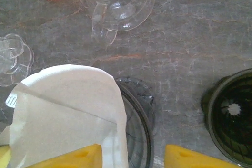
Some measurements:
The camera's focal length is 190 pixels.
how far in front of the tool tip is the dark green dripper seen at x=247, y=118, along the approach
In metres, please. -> 0.141 m
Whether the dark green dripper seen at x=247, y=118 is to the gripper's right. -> yes
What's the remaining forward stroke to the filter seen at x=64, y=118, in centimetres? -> 5.7 cm
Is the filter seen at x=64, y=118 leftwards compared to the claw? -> yes
